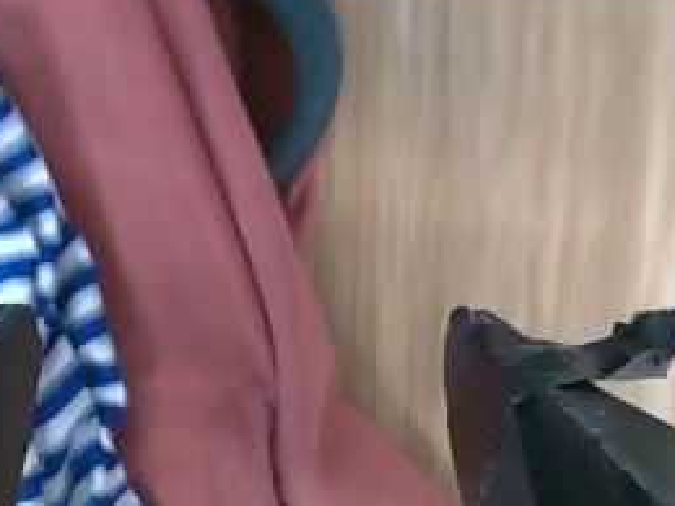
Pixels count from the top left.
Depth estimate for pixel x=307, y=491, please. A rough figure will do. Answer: 22 centimeters
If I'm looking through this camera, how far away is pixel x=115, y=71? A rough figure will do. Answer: 19 centimeters
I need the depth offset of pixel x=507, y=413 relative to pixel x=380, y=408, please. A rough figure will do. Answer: -9 centimeters
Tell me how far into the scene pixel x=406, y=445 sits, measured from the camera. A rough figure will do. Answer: 22 centimeters
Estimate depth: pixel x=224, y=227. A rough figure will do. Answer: 20 centimeters
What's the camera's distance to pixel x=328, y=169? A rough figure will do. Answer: 21 centimeters
